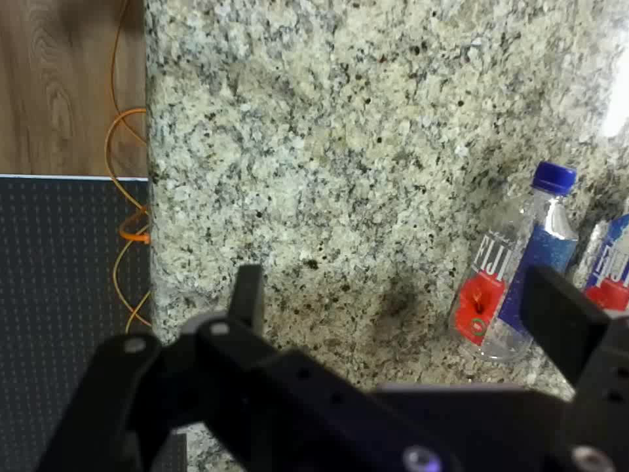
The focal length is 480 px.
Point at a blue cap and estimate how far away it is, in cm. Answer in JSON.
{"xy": [555, 177], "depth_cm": 39.5}
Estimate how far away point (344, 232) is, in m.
0.418
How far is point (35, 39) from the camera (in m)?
1.111
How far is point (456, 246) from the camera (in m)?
0.451
